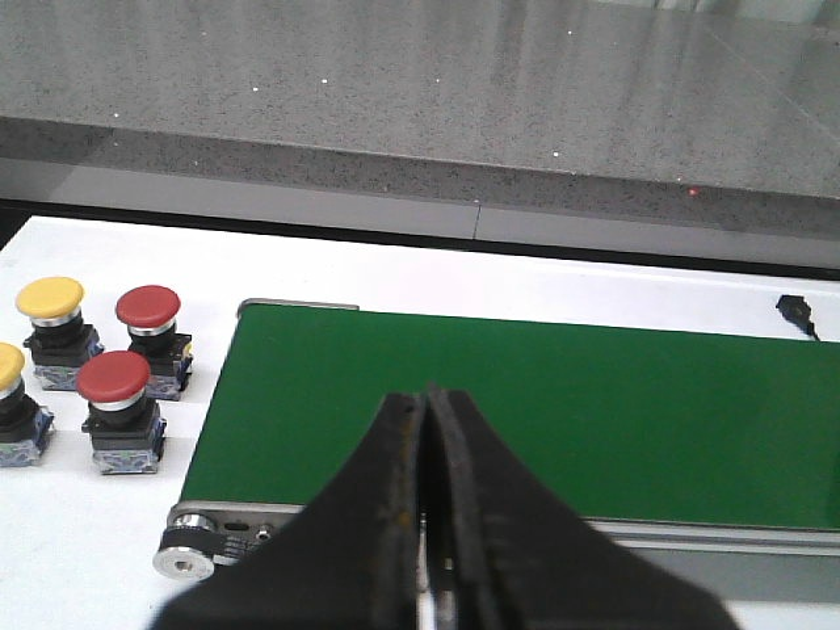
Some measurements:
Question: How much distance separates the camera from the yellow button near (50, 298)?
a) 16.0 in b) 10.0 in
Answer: a

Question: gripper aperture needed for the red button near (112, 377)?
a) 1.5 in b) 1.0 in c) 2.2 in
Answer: a

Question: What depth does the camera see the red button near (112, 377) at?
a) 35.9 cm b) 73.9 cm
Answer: a

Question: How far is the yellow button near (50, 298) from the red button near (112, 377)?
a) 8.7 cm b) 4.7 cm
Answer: a

